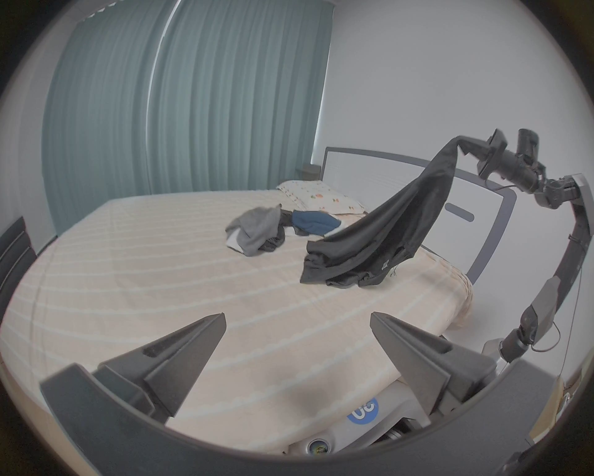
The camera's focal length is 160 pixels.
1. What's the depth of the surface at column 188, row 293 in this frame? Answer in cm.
34.2 cm
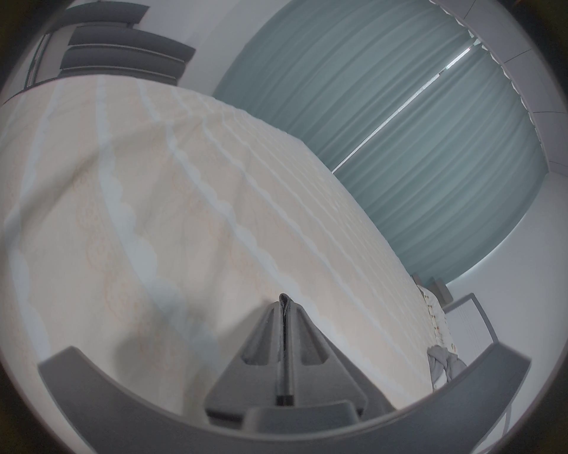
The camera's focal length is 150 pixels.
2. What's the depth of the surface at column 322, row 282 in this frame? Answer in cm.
15.8 cm
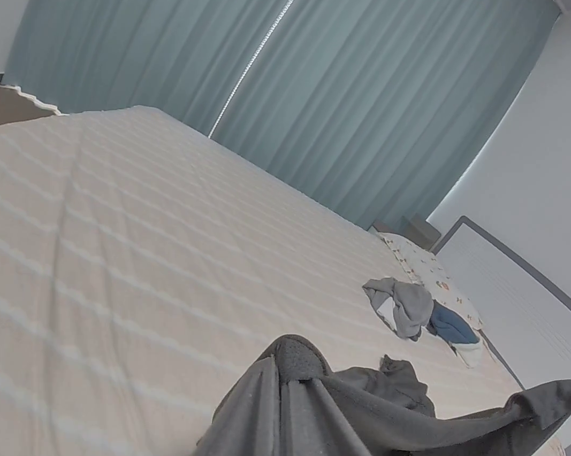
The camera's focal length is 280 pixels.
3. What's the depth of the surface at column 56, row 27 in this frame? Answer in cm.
118.4 cm
